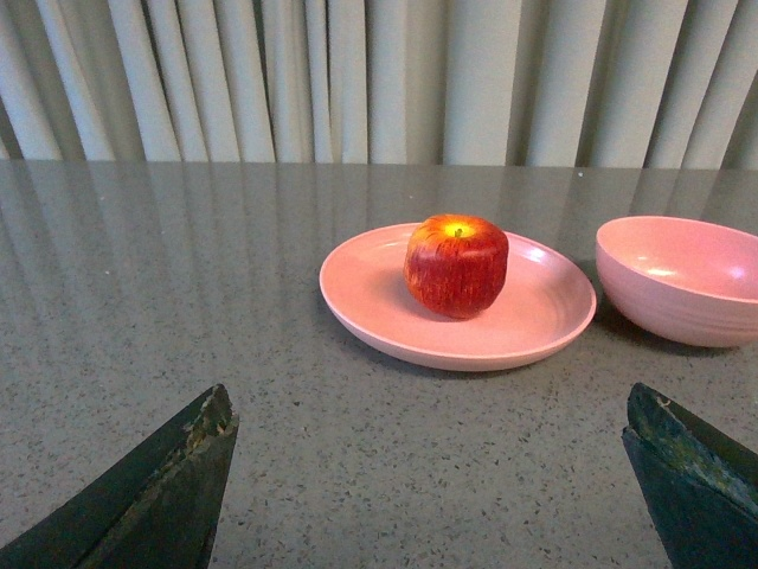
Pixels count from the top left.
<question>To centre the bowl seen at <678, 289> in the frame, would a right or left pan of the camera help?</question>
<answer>right</answer>
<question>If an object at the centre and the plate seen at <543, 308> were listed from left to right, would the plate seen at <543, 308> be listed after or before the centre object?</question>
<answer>after</answer>
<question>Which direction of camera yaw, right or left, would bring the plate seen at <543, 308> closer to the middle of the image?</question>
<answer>right</answer>
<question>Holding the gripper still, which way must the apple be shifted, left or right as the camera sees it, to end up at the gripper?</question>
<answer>left</answer>
